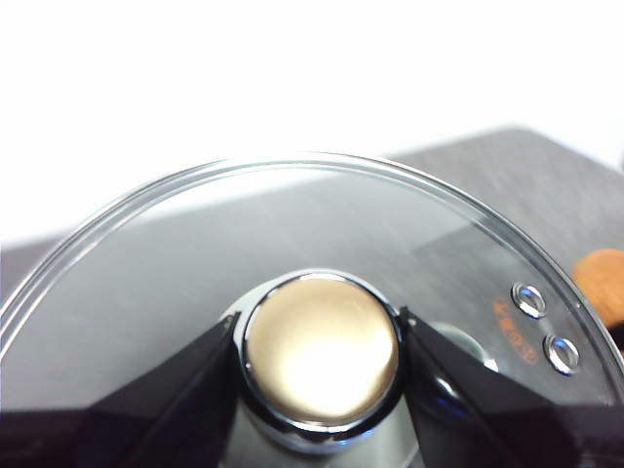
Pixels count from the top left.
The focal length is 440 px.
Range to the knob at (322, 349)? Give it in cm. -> ~9.4 centimetres
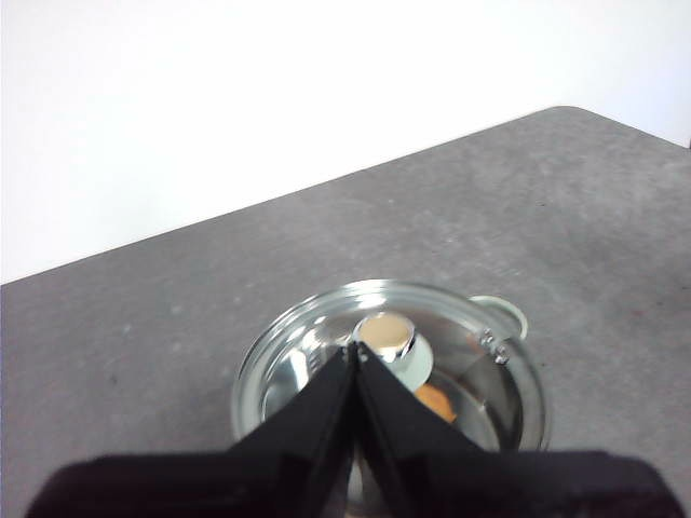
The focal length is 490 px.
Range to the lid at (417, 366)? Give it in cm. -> ~35.2 centimetres
